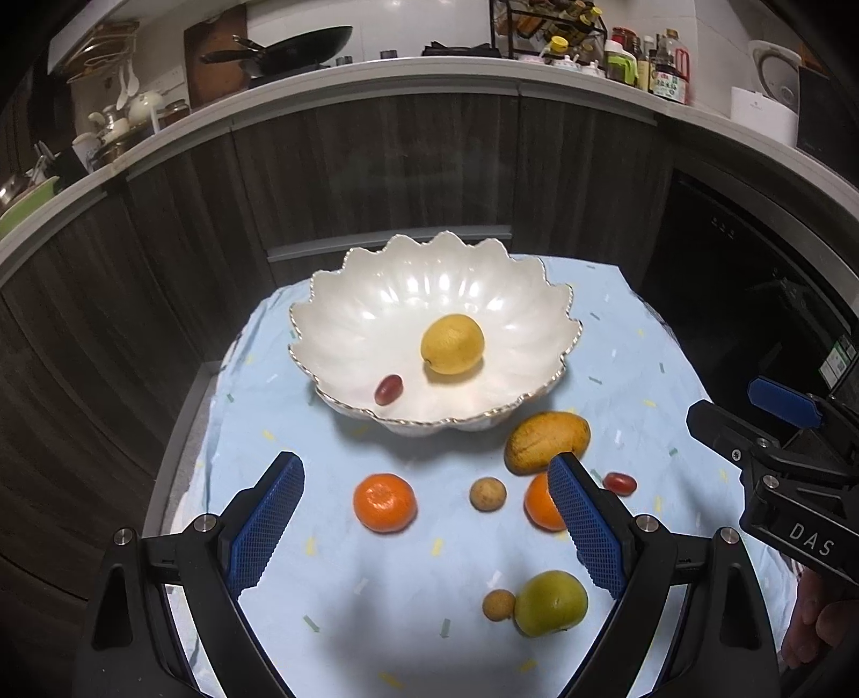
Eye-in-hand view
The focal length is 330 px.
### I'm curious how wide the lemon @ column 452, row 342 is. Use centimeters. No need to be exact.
6 centimeters.

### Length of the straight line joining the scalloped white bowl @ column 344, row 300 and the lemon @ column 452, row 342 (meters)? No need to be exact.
0.15 meters.

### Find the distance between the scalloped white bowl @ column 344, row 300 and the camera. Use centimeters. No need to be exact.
37 centimeters.

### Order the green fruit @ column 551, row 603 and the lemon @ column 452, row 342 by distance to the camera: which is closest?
The green fruit.

